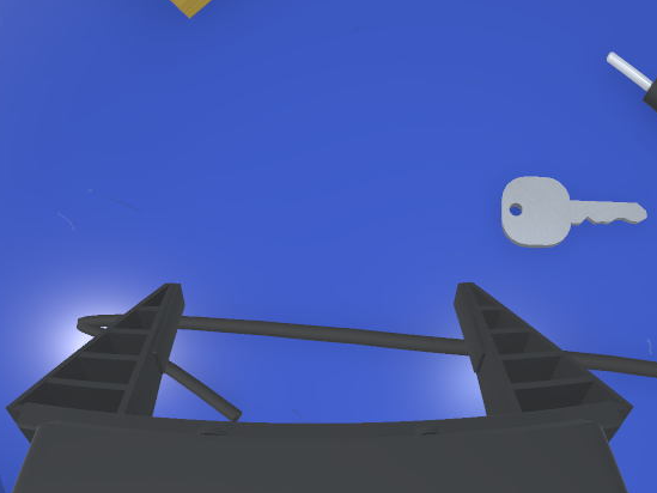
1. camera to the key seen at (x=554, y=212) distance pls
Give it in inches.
about 5.1 in
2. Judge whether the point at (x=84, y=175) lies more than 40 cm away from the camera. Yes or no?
no
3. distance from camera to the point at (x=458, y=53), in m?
about 0.155 m
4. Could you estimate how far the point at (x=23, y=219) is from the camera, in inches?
about 7.7 in
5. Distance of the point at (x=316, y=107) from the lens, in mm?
about 165 mm
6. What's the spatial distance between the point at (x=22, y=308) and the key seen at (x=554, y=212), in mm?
about 212 mm
